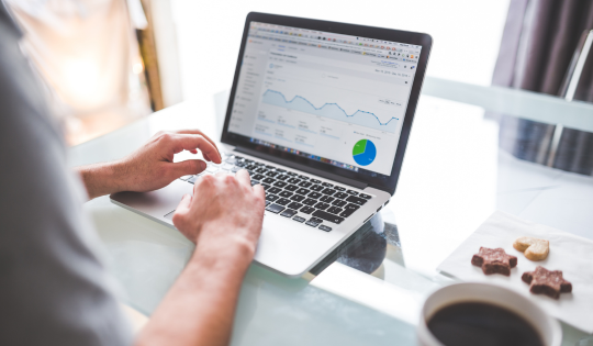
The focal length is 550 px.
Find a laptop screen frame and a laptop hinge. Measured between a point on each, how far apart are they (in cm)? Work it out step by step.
Laptop screen frame: at (335, 30), depth ~ 80.5 cm
Laptop hinge: at (303, 168), depth ~ 80.8 cm
Gap in the image plane ~ 20.8 cm
Depth gap = 80.8 - 80.5 = 0.3 cm
Straight-line distance = sqrt(gap in the image plane**2 + depth gap**2) = sqrt(20.8**2 + 0.3**2) = 20.8 cm
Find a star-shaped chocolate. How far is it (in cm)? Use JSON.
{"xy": [547, 282], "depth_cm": 56.2}
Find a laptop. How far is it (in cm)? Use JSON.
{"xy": [311, 132], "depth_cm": 81.4}
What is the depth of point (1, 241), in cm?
40.7
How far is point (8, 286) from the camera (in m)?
0.411
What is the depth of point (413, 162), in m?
0.883
